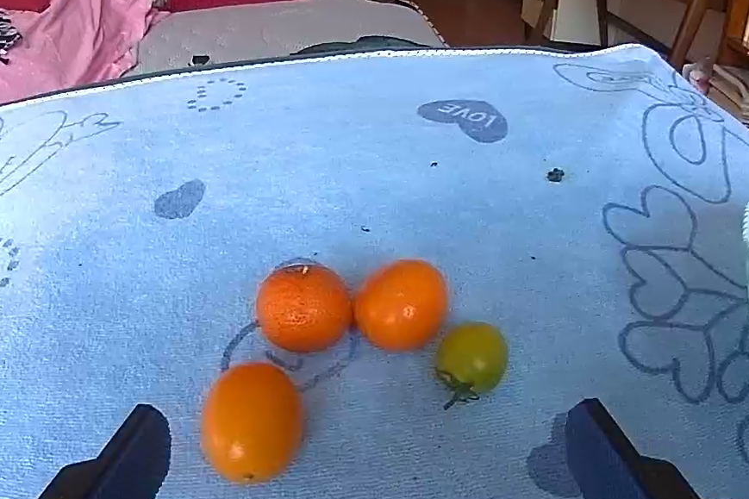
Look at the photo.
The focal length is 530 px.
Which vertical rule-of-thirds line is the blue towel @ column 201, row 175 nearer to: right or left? left
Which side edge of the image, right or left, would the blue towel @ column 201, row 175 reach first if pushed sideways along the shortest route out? left
